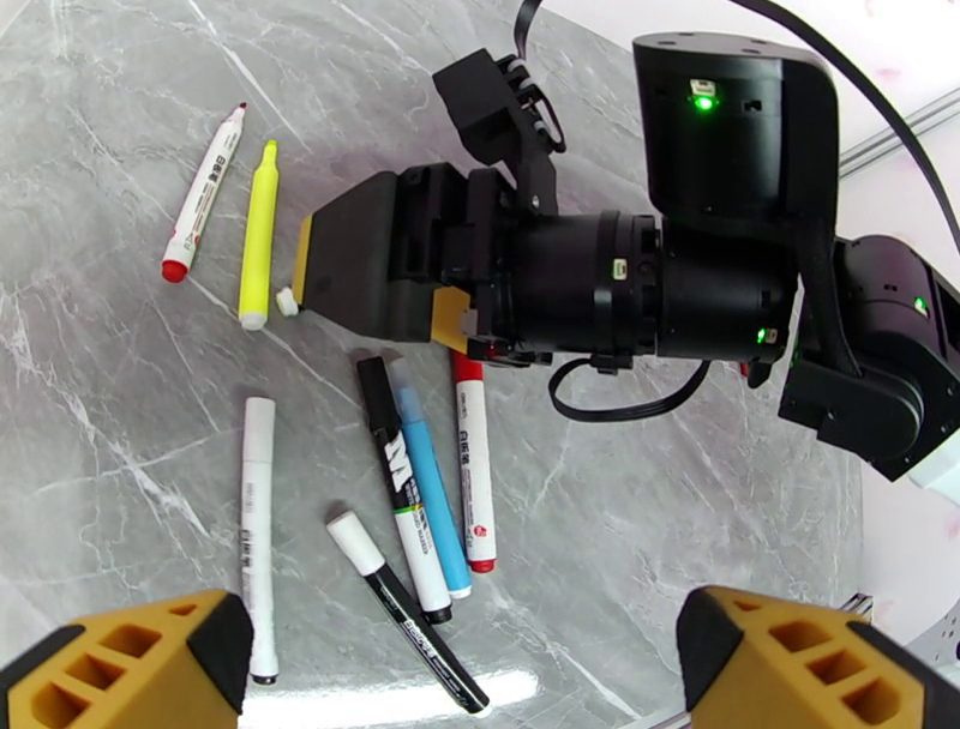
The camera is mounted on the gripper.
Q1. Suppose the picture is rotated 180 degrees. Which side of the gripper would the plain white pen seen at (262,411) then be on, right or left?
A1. right

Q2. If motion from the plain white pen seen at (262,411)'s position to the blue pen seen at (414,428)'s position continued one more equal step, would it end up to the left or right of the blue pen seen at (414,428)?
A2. right

